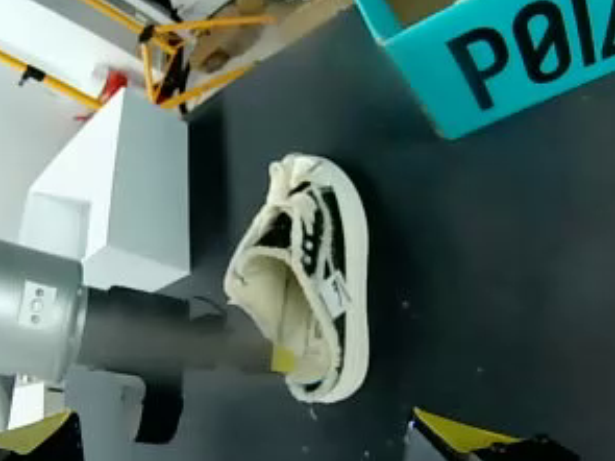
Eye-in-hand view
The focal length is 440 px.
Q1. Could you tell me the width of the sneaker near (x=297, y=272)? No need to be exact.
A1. Approx. 14 centimeters

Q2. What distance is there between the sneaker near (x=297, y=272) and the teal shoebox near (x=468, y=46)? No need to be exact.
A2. Approx. 24 centimeters

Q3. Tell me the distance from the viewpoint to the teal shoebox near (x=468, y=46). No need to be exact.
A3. Approx. 29 centimeters

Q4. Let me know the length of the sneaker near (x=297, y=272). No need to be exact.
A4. Approx. 24 centimeters

